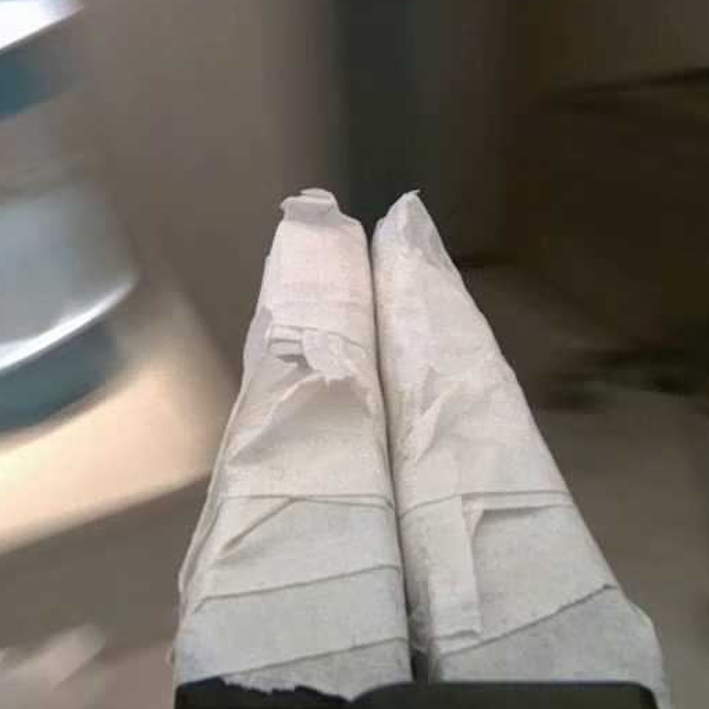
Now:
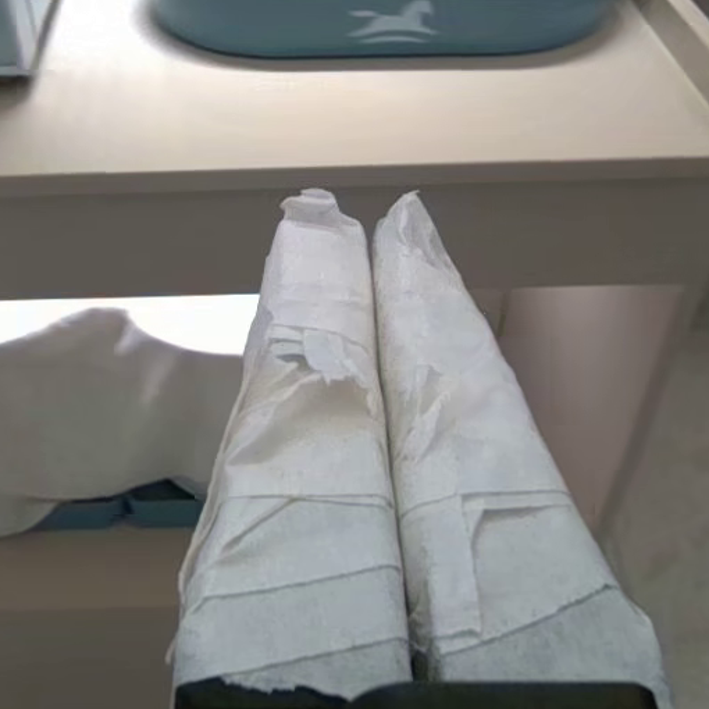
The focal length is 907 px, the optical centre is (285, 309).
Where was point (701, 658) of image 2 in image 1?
out of view
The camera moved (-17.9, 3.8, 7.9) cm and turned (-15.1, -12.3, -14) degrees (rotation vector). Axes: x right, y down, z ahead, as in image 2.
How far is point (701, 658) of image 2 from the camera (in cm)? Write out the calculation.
In image 1: out of view, so can't triangulate
Depth ≈ 122.3 cm
